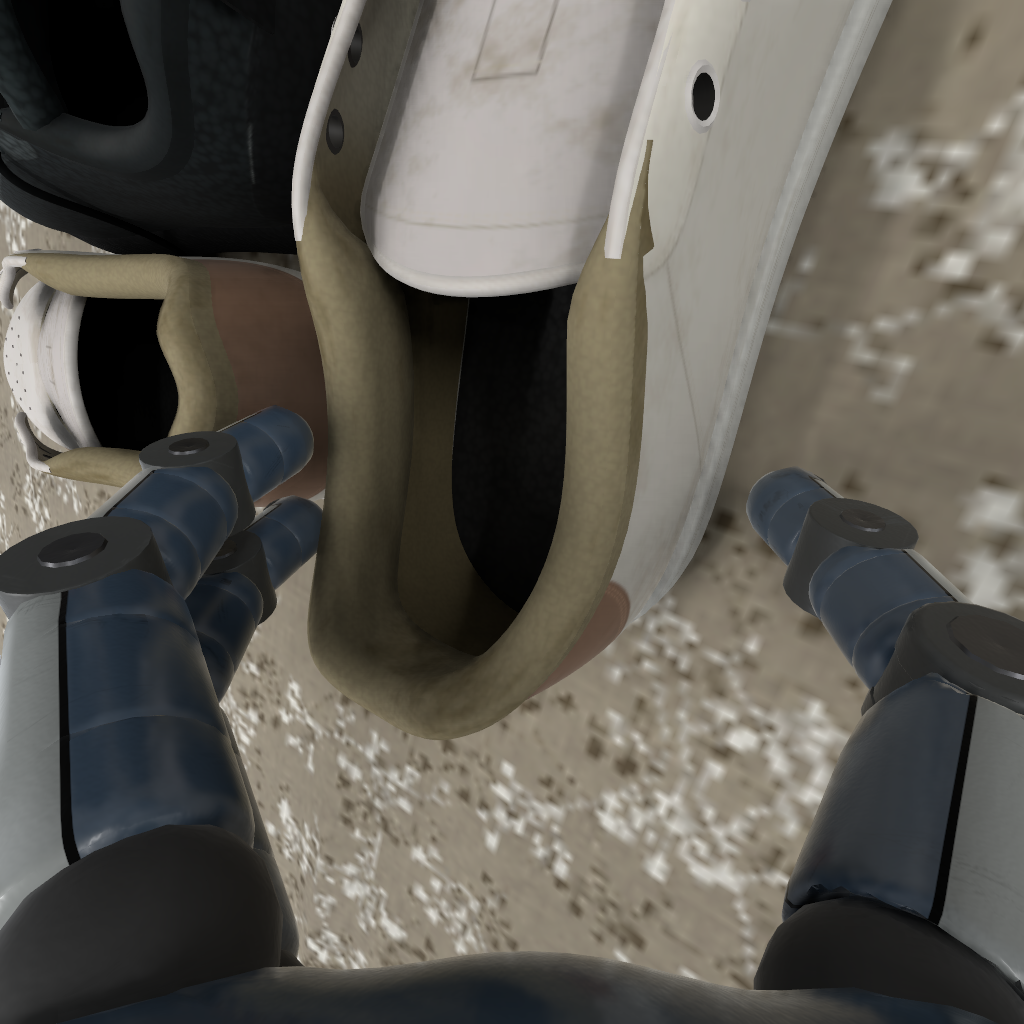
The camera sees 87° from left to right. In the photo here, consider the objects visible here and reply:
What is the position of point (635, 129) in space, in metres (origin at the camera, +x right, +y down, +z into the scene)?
(0.016, -0.049, 0.069)

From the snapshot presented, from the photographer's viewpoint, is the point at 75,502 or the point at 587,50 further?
the point at 75,502

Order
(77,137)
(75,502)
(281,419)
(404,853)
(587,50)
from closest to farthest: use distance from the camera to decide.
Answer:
(587,50), (281,419), (77,137), (404,853), (75,502)

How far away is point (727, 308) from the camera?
0.103 meters

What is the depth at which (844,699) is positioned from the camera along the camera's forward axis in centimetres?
15.1

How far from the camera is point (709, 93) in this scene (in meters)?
0.074

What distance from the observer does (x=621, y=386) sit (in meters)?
0.084

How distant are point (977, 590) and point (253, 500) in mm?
170

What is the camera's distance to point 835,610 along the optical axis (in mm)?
92

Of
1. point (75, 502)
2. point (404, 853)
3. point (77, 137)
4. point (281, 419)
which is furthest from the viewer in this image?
point (75, 502)

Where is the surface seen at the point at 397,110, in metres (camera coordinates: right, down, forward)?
(-0.024, -0.084, 0.112)

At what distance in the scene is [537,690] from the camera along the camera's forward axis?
0.108 m

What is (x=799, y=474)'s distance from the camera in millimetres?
118

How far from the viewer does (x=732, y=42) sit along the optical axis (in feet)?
0.240

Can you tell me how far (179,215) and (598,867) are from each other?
0.281 meters

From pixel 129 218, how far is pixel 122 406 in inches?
4.01

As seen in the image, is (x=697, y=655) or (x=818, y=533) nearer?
(x=818, y=533)

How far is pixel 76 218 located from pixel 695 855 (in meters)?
0.341

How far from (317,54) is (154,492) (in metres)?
0.125

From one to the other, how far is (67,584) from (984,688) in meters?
0.112

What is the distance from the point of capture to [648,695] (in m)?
0.181

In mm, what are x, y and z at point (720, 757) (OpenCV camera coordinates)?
(67, 79, 172)

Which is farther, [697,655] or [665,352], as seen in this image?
[697,655]
